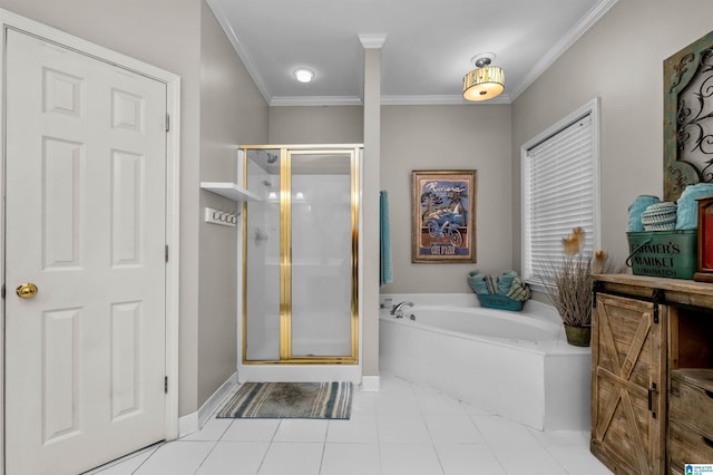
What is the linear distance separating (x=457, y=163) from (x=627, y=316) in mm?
2215

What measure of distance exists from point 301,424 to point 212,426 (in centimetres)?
54

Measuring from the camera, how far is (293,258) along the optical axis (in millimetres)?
2611

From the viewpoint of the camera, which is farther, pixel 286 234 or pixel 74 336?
pixel 286 234

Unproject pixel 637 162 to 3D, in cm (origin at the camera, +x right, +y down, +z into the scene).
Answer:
(162, -43, 184)

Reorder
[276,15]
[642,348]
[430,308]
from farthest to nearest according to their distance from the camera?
[430,308], [276,15], [642,348]

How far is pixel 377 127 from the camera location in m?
2.43

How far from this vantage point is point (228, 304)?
237 cm

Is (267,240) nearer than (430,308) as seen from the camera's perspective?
Yes

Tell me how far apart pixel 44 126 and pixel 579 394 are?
3.07 metres

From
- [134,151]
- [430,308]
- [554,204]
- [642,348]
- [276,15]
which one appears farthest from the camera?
[430,308]

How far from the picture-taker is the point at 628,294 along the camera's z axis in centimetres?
145

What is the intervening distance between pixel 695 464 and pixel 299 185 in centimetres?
254

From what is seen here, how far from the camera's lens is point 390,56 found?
265cm

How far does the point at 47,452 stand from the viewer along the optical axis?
1.44 m

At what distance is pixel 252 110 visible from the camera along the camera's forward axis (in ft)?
9.37

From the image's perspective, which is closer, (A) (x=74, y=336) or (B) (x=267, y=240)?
(A) (x=74, y=336)

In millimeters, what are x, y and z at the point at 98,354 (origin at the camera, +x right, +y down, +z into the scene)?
(-1274, 575, 1577)

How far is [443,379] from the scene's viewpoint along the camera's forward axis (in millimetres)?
2361

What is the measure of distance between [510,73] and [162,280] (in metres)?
3.22

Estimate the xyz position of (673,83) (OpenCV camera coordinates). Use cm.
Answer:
(158, -77, 159)

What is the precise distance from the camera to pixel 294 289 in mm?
2607

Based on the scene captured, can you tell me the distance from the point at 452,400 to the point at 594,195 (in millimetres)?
1718
